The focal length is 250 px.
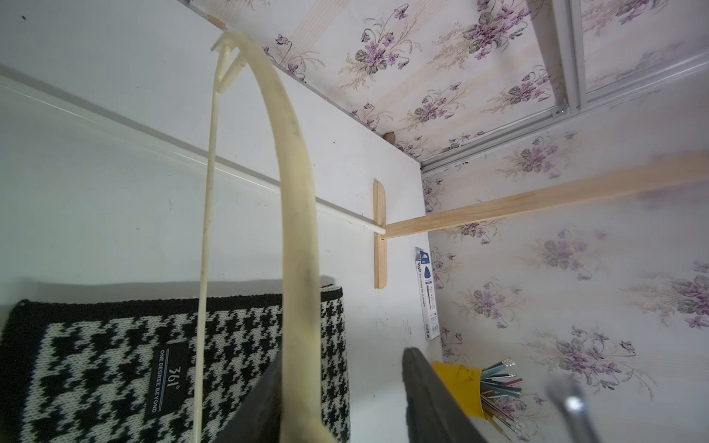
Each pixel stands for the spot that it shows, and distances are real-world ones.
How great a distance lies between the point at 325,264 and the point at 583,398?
2.082 feet

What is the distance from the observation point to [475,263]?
726mm

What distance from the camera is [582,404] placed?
1.773ft

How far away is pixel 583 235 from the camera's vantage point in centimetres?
58.0

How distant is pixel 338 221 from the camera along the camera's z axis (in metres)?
0.470

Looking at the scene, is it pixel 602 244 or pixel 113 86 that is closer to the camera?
pixel 113 86

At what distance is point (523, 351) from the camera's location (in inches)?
24.47

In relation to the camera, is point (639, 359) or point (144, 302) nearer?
point (144, 302)

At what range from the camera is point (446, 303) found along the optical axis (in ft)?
2.501

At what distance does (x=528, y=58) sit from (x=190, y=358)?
2.365 ft

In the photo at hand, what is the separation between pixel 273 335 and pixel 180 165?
0.737ft

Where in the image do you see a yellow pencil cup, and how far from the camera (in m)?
(460, 386), 0.534 m

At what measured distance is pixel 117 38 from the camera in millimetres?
276

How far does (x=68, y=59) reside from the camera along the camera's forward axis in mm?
244

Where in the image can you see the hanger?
(296, 192)

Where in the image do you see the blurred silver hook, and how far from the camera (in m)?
[571,407], 0.552 m

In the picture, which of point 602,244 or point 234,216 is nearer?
point 234,216

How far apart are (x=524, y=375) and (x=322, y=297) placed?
1.920ft

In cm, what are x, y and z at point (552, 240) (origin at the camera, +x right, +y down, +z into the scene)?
(50.2, 5.1, 61.6)

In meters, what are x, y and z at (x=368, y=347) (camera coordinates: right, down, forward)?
(0.035, 0.225, 0.465)
